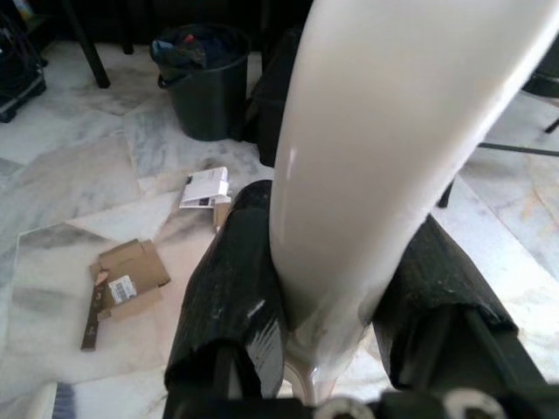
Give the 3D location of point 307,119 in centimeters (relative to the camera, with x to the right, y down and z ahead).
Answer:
(0.6, -1.7, 7.3)

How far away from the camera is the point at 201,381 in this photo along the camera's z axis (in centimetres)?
6.4

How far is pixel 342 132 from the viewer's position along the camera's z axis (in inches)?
2.71

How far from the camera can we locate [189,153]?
1.127m

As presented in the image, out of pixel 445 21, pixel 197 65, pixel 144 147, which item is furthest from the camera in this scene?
pixel 144 147

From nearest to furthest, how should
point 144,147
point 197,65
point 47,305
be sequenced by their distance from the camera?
point 47,305 < point 197,65 < point 144,147

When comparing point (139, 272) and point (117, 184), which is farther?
point (117, 184)

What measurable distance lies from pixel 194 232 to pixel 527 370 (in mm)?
921

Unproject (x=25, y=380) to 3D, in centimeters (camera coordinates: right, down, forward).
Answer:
(-52.4, 36.4, 72.5)

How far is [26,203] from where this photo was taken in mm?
994

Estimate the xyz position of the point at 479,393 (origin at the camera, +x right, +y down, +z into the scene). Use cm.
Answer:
(3.5, 3.4, 6.3)

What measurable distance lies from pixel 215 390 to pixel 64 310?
92.2 centimetres

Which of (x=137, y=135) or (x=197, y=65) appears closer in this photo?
(x=197, y=65)

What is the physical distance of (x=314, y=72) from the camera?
7.0 cm

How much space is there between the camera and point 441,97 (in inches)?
2.38

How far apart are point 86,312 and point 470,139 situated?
92.7 cm

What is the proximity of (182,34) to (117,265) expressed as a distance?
0.677m

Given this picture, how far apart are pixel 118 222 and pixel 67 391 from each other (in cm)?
41.3

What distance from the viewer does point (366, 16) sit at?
0.205 feet

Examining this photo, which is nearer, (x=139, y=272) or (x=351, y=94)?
(x=351, y=94)

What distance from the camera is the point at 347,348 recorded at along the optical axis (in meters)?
0.078

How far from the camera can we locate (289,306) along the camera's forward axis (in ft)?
0.211
